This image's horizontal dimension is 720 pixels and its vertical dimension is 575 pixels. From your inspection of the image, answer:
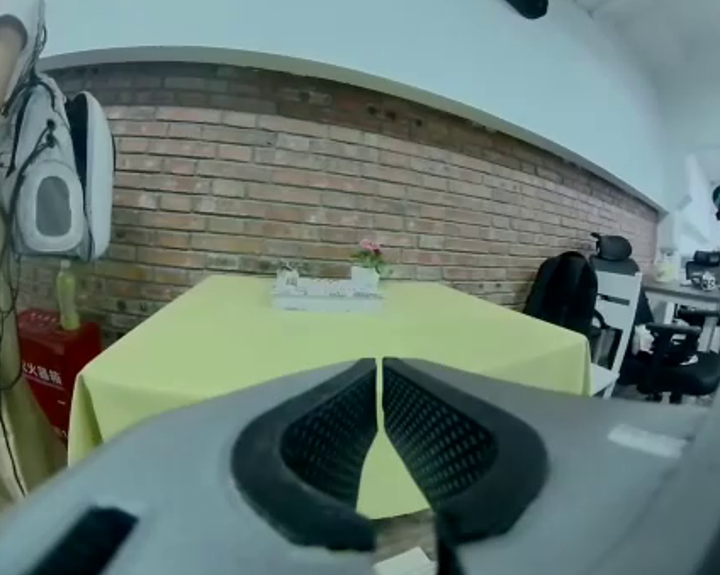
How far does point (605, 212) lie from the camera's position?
1.276 m

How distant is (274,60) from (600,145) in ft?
5.676

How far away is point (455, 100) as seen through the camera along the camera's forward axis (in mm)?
711

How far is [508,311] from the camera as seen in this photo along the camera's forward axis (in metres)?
0.618

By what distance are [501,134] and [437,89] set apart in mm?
465

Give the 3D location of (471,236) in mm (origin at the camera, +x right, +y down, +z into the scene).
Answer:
(462, -201, 992)

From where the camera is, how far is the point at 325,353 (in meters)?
0.365

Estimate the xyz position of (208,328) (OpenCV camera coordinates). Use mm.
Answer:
(-245, 73, 391)

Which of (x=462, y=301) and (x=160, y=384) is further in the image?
(x=462, y=301)

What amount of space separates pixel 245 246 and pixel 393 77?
2.393ft

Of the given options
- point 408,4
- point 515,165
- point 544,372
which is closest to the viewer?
point 544,372

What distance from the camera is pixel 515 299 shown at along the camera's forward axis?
44.60 inches

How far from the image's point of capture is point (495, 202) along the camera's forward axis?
0.993 metres

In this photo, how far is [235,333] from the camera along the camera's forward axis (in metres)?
0.392

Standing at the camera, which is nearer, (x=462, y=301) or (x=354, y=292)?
(x=354, y=292)

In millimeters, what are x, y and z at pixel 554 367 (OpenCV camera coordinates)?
(327, 150, 379)

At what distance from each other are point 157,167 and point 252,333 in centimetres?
69.8

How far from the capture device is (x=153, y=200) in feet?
2.180

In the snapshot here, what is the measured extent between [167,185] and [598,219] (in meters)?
2.263

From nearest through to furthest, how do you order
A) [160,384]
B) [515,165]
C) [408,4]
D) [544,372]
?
[160,384], [544,372], [408,4], [515,165]

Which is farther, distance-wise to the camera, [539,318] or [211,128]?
[539,318]

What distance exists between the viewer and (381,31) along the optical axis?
0.579 m

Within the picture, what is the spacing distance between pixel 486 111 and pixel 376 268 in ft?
2.397
